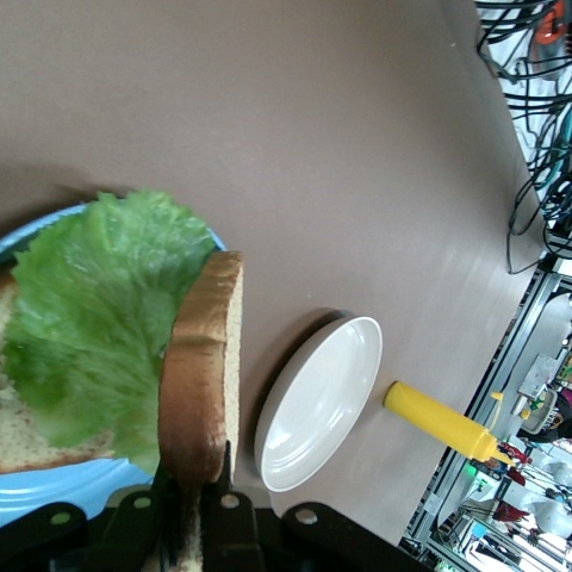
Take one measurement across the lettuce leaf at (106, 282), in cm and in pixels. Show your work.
True size ≈ 12.0 cm
Edges: (64, 445), (130, 194)
Apparent size = sqrt((130 - 64)^2 + (445 - 194)^2) = 260 px
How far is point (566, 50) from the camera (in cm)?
60.6
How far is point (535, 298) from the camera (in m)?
1.764
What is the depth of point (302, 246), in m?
0.371
